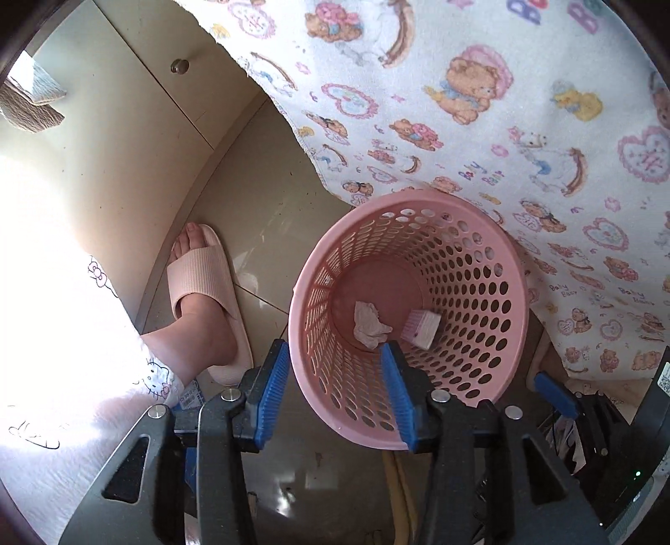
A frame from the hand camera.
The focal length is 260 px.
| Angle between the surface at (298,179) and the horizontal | 0° |
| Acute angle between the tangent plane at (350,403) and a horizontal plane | 83° |
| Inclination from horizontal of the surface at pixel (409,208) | 80° |
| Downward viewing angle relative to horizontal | 88° |
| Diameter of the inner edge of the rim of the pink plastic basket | 22.2 cm |
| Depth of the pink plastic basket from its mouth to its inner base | 20.9 cm |
